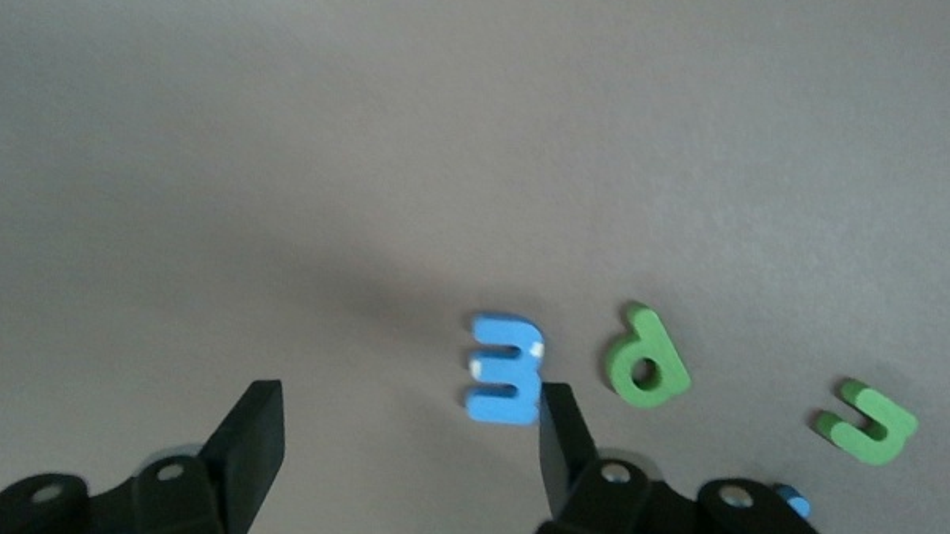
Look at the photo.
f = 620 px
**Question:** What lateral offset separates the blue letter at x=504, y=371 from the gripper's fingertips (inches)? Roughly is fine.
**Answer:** Right 1 inch

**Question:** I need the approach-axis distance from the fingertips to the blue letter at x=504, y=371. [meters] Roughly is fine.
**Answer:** About 0.04 meters

